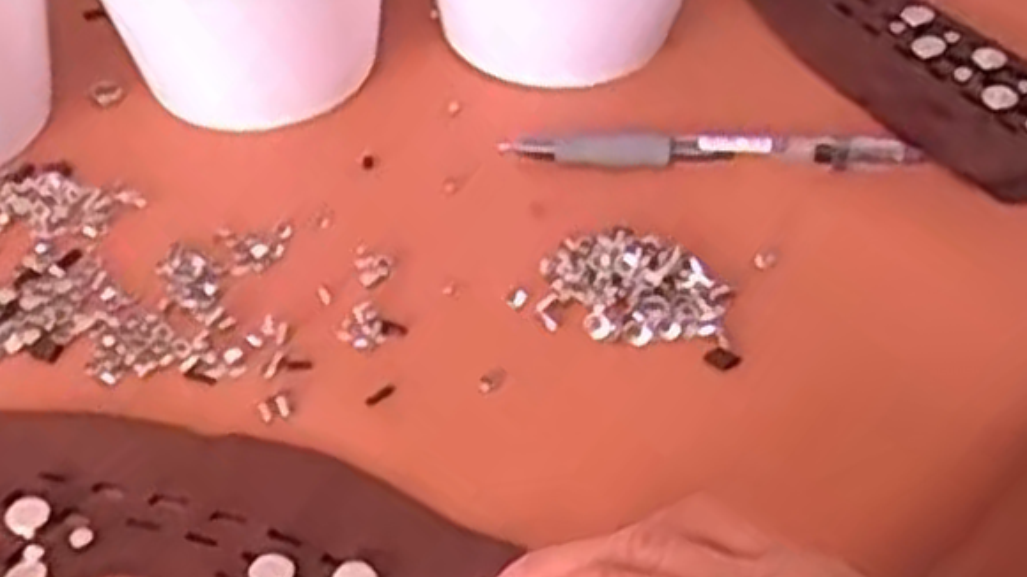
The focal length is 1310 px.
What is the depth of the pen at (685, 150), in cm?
45.2
